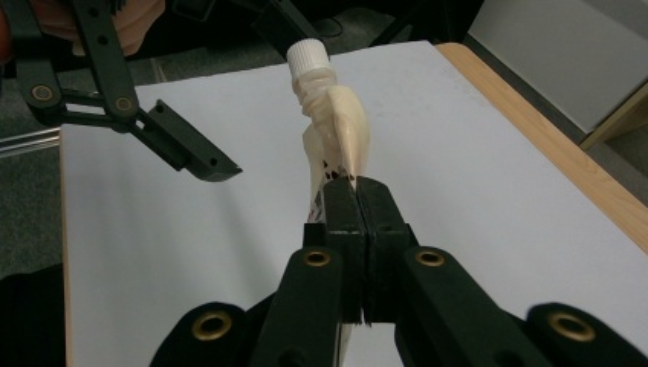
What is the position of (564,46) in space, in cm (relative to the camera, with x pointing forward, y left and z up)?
(124.1, -91.0, 51.4)

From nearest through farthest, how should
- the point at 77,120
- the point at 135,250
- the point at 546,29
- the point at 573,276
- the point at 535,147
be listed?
the point at 77,120
the point at 135,250
the point at 573,276
the point at 535,147
the point at 546,29

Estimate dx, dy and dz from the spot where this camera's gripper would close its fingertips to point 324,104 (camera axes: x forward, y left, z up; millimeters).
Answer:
(25, 8, 39)

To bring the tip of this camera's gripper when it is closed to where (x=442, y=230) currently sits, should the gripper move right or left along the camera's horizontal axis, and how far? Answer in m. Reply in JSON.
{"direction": "right", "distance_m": 0.107}

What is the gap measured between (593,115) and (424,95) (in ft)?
3.95

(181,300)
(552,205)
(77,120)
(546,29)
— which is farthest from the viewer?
(546,29)

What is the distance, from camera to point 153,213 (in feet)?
0.99

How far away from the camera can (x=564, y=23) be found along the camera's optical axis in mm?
1214

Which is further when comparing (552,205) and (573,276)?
(552,205)

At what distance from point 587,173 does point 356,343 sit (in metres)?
0.37

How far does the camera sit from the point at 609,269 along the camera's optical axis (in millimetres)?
314

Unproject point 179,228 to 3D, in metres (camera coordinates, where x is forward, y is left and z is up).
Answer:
(0.295, 0.128, -0.041)

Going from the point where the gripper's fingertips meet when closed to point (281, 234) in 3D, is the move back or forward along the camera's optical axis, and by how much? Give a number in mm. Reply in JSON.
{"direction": "forward", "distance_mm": 189}

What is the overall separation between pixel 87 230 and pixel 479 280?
0.35 m

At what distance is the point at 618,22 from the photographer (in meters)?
1.09

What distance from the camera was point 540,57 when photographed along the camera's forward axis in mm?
1330

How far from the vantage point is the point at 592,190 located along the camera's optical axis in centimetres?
39.7

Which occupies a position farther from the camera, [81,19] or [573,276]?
[573,276]

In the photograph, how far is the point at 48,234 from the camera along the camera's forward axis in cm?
93.9

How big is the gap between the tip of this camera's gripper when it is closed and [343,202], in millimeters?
21

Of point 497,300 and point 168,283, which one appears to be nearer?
point 168,283

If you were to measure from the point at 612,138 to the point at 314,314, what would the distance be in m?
1.80

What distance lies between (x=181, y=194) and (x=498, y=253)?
12.07 inches

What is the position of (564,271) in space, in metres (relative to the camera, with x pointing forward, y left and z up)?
(0.309, -0.226, -0.083)

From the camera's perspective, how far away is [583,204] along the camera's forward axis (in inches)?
14.11

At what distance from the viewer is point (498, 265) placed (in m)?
0.30

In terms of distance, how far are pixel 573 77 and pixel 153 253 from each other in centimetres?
153.7
